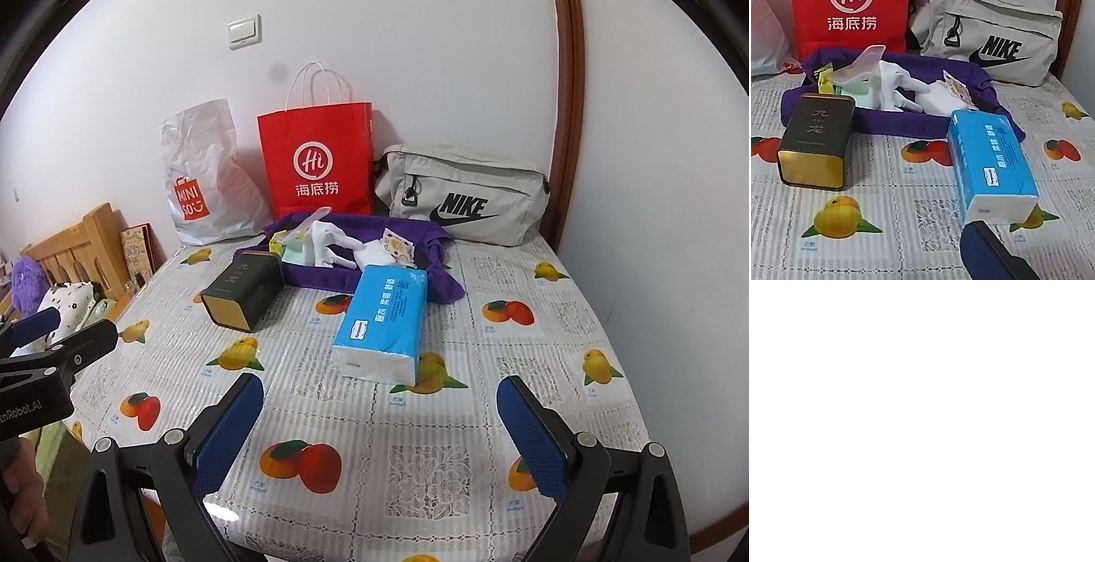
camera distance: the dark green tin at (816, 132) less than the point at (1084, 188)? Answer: Yes
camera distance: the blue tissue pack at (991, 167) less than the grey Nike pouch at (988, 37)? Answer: Yes
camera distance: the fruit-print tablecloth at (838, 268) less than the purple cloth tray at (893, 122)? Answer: Yes
